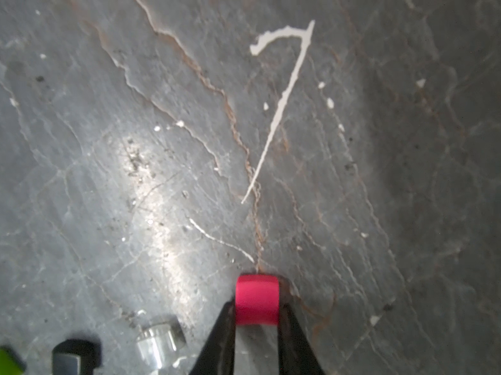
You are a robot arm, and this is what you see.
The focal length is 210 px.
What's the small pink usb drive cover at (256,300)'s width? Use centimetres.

1.8 centimeters

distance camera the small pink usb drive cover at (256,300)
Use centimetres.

8.8 centimeters

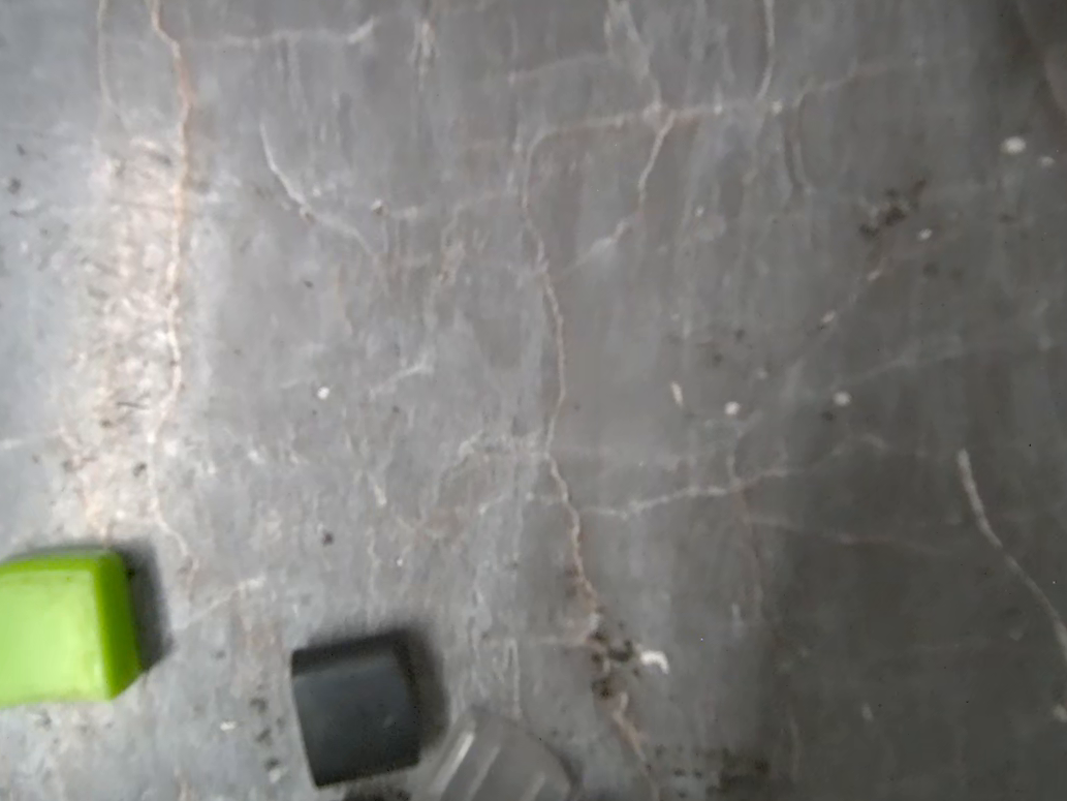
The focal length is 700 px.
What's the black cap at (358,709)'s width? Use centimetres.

1.6 centimeters

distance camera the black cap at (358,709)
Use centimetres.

9.0 centimeters

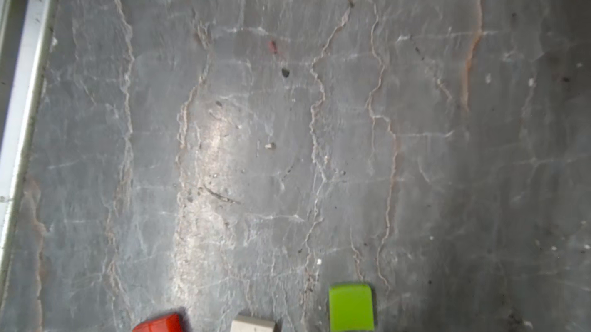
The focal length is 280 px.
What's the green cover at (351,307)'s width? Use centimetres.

2.0 centimeters

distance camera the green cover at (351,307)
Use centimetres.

11.8 centimeters

